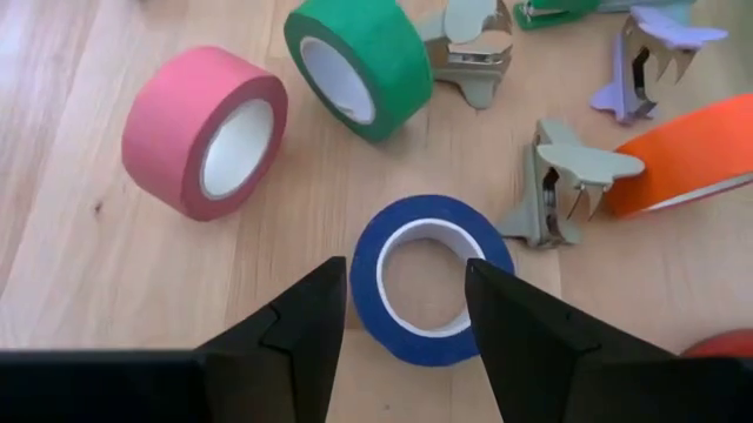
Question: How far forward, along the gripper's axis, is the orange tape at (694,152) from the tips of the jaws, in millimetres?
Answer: About 29 millimetres

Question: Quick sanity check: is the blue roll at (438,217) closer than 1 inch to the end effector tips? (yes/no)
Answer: No

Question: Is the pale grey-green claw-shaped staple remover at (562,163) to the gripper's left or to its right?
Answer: Right

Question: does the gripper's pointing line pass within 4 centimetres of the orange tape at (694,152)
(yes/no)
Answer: No

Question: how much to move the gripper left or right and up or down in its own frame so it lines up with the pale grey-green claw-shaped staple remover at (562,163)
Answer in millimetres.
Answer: Right: 55 millimetres, up: 25 millimetres

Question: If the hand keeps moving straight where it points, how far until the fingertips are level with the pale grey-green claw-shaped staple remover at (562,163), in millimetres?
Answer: About 35 millimetres

